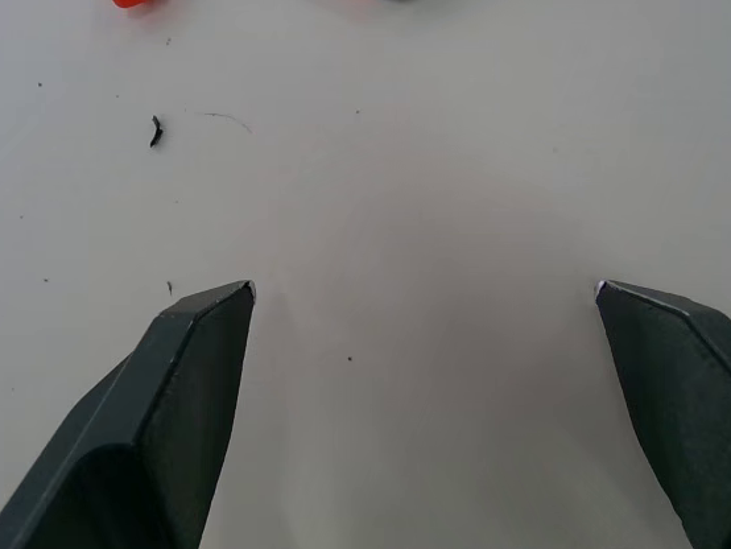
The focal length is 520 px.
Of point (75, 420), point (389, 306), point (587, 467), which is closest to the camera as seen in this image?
point (75, 420)

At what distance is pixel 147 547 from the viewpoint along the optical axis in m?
0.066

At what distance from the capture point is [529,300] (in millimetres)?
103

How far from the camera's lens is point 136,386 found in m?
0.065

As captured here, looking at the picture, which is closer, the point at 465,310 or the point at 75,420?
the point at 75,420

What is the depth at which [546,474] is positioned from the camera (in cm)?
8.9

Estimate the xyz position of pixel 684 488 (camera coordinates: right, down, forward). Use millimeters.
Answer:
(45, 31, 72)

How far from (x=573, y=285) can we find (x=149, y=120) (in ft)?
0.416

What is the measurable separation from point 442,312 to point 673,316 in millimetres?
43

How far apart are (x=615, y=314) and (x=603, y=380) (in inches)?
0.53

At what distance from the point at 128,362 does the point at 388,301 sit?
5.5 centimetres

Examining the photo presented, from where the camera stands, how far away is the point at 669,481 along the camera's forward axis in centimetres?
7.5

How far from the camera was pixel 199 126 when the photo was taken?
149mm

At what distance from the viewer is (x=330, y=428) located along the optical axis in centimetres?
10.1

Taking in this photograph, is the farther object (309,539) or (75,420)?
(309,539)

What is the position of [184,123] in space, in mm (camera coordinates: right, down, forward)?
(-52, -43, 151)

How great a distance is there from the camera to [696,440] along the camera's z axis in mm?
70

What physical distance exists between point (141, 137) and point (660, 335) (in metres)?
0.142

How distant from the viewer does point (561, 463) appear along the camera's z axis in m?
0.089

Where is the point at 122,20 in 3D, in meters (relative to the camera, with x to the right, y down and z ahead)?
(-0.084, -0.088, 0.181)

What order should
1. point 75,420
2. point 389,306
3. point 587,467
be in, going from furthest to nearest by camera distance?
point 389,306 > point 587,467 > point 75,420

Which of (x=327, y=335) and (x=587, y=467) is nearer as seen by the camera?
(x=587, y=467)
